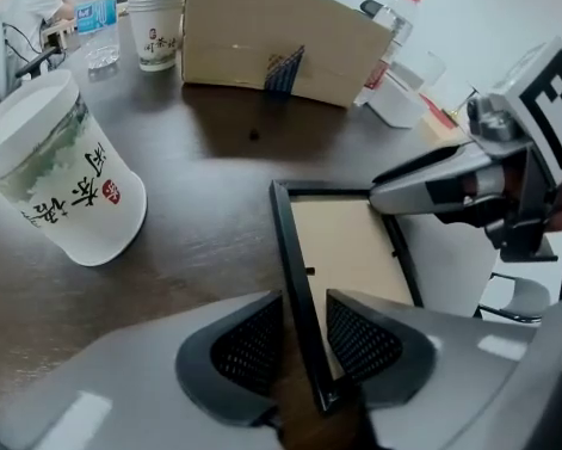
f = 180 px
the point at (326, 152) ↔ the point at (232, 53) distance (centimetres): 15.8
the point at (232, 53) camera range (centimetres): 14.9
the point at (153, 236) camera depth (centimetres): 11.0
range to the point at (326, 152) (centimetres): 18.5
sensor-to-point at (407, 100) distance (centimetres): 21.6
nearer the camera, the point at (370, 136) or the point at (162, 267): point at (162, 267)
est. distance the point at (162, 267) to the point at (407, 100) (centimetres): 38.5
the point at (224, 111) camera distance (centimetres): 17.3
